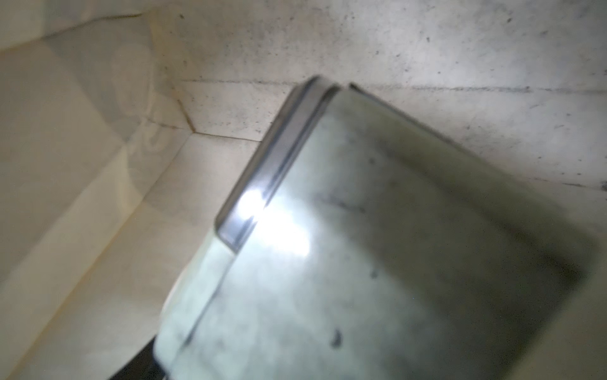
- Let me check the distance from the point at (156, 363) to the point at (241, 180).
a. 3.6 inches
b. 2.3 inches
- b.
- distance from camera to the point at (241, 180)?
a. 3.8 inches
b. 1.8 inches
c. 1.2 inches
d. 2.6 inches
- d.
- I'd like the distance from the camera to the point at (156, 363).
a. 9.0 inches
b. 4.9 inches
c. 2.6 inches
- c.
